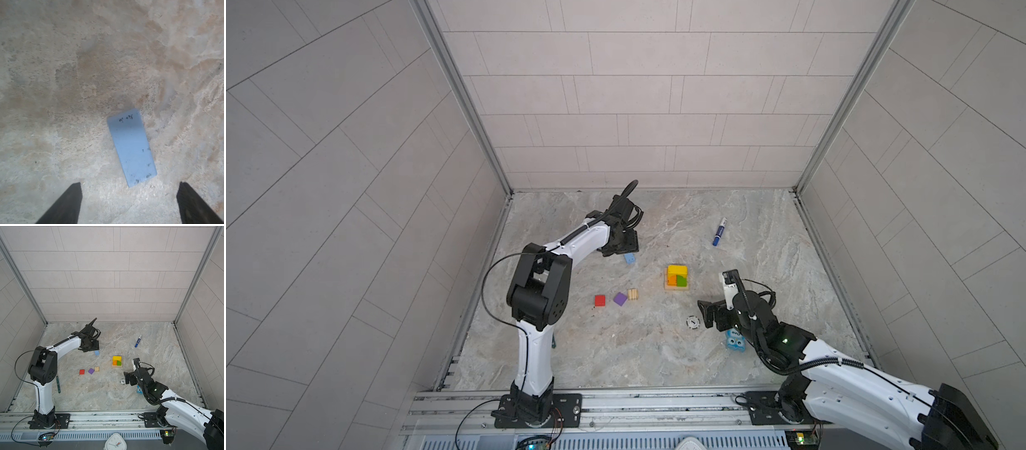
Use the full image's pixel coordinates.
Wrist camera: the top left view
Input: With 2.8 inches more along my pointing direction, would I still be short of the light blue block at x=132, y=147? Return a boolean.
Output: False
